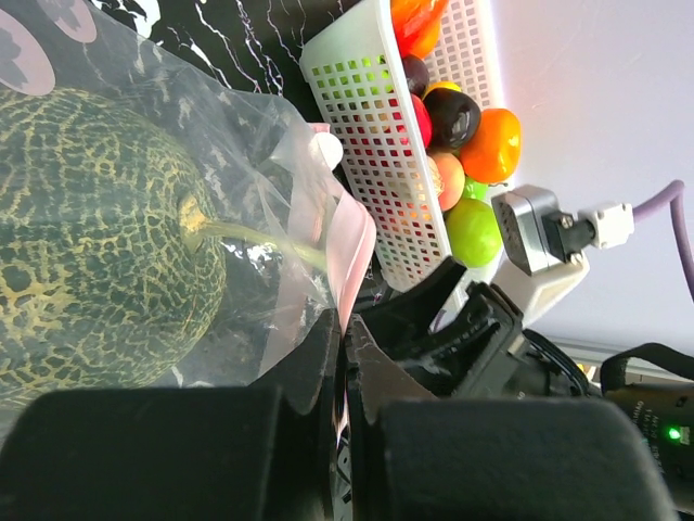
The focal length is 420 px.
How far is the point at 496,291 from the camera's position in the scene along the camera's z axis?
0.749ft

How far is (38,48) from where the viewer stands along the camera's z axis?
0.206 metres

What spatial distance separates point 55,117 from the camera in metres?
0.214

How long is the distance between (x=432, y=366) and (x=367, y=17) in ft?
0.746

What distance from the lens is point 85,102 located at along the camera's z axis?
22.5 cm

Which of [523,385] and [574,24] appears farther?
[574,24]

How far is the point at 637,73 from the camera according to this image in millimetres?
442

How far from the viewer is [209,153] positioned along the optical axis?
29.0 centimetres

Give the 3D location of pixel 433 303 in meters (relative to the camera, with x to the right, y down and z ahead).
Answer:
(0.053, 0.024, 0.265)

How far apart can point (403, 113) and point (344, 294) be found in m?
0.212

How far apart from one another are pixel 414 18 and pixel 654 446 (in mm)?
352

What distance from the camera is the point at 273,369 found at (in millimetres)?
91

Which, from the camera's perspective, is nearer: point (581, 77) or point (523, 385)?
point (523, 385)

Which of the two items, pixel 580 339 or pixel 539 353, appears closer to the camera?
pixel 539 353

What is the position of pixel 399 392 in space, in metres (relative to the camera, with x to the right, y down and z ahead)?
(0.010, 0.024, 0.080)

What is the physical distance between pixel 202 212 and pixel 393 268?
0.231 m

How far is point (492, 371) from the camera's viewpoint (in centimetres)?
19.8
